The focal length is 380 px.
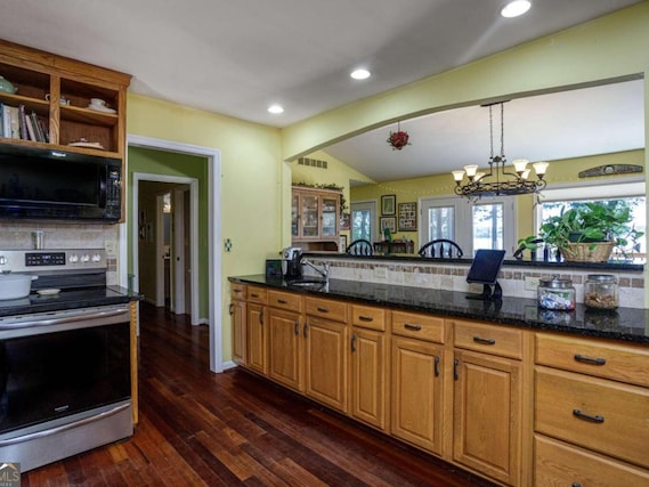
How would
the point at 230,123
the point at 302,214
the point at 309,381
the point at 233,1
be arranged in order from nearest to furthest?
the point at 233,1 → the point at 309,381 → the point at 230,123 → the point at 302,214

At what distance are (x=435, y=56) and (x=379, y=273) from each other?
158 cm

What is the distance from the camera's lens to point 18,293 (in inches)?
84.6

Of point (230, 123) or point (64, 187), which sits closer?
point (64, 187)

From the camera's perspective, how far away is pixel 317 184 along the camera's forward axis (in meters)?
5.81

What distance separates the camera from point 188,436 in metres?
2.36

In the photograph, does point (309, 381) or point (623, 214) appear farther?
point (309, 381)

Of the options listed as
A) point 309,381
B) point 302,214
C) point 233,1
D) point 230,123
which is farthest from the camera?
point 302,214

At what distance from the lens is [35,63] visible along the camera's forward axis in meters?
2.29

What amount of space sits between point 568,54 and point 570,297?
52.4 inches

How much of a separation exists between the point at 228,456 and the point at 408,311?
133cm

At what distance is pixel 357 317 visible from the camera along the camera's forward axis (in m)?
2.41

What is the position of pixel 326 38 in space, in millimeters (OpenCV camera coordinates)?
(11, -1199, 2197)

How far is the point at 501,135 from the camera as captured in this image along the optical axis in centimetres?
515

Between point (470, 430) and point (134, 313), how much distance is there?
2.11 metres

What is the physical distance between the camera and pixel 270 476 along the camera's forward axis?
198 centimetres

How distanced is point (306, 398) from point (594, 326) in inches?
77.3

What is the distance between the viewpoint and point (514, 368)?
177 centimetres

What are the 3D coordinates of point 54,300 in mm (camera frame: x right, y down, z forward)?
(-1539, 324, 2087)

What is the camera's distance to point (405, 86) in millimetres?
2840

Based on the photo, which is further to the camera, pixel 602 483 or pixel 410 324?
pixel 410 324

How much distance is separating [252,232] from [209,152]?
0.87 metres

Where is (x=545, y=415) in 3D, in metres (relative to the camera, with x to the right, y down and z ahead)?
(0.97, 0.76, 1.68)
